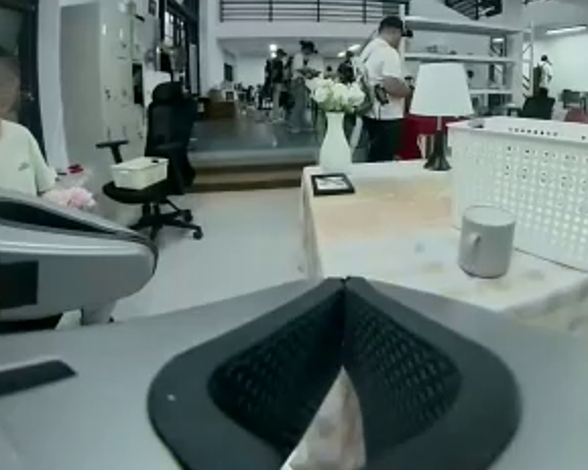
How far is the basket at [568, 184] from me, looking through this camera in feet? A rough figure will do. Just the number.
1
Measure point [420, 86] to the basket at [568, 184], straight line. [feet] A rough figure will do. Just the number.
2
In this photo, does the cup at [489, 241] lie less than 0.9 feet from the point the shot was taken from? (yes/no)
no
distance from camera to point [519, 80] in feet? A rough figure will do. Just the number.
10
Is distance camera to point [104, 88] smaller than 3 feet? (yes/no)
no
how much behind point [129, 247] is point [420, 86]
[feet] A rough figure will do. Just the number.
2
